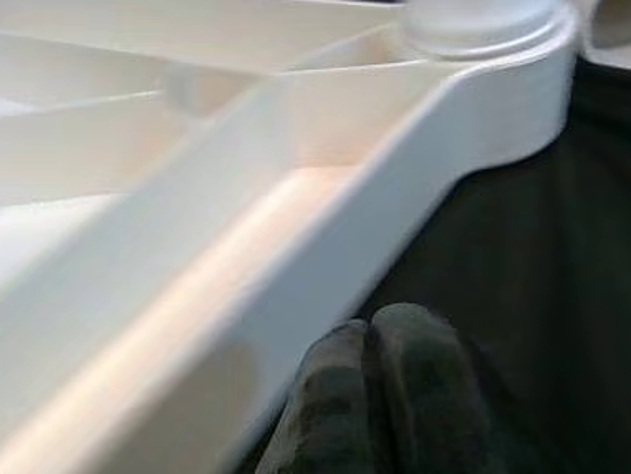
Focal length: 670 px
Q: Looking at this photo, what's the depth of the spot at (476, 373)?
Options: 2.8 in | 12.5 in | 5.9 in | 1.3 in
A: 2.8 in
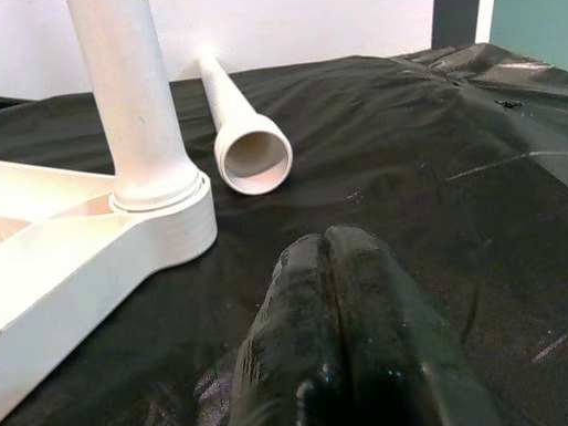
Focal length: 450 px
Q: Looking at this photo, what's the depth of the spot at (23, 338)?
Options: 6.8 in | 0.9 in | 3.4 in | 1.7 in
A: 6.8 in
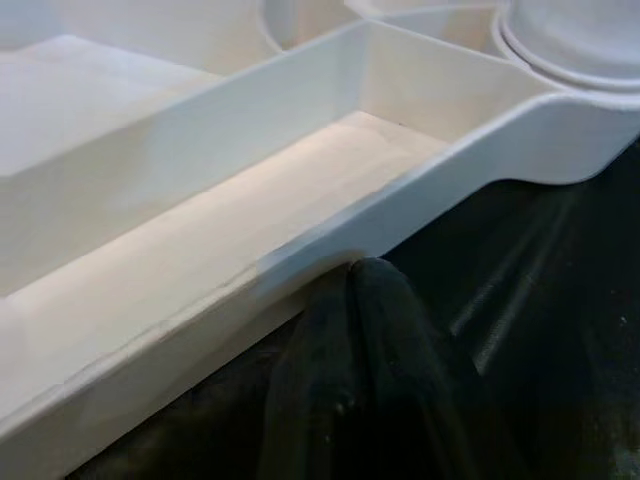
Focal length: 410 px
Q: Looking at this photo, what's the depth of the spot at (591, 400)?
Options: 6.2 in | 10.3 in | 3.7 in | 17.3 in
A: 3.7 in
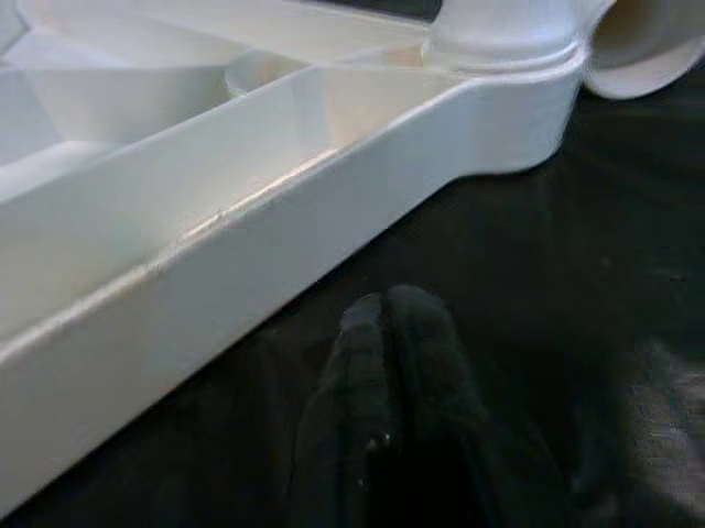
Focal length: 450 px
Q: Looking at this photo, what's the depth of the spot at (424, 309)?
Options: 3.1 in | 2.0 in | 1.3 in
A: 3.1 in
